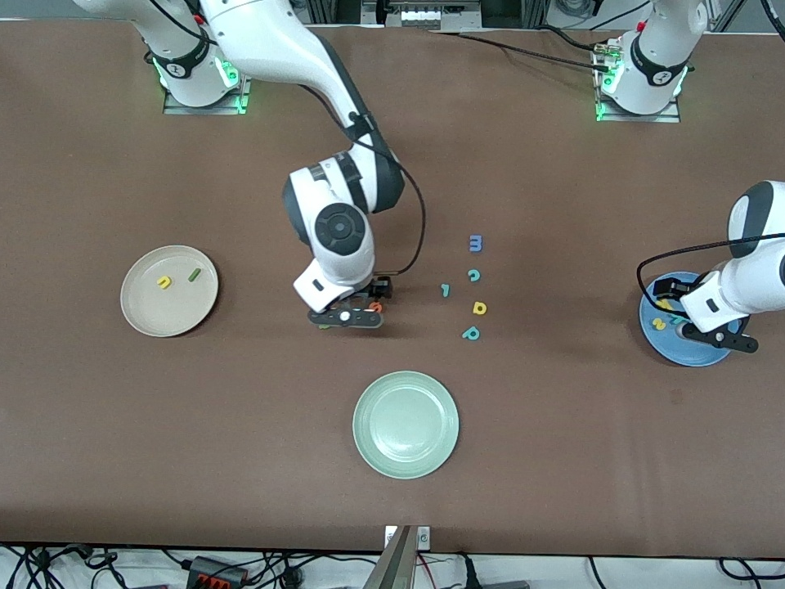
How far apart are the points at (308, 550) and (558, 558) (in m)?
0.450
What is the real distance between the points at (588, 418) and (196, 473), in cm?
75.1
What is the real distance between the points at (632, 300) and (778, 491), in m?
0.433
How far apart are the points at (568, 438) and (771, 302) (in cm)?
45.4
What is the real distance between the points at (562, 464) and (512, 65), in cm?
93.2
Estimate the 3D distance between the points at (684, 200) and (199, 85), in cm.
112.8
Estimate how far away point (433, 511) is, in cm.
97.9
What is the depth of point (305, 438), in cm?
102.0
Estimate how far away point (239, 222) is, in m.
1.174
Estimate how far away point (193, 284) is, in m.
1.119
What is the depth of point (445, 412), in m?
1.030
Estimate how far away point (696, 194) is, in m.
1.187
